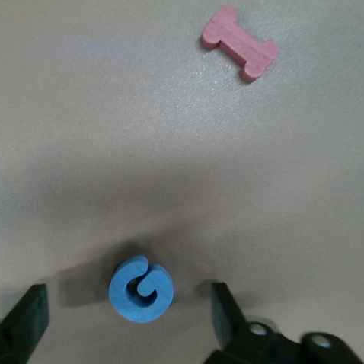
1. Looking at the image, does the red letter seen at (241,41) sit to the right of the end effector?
Yes
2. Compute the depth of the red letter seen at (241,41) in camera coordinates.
Roughly 5.0 inches.
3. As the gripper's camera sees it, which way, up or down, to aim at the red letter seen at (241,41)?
Camera frame says up.
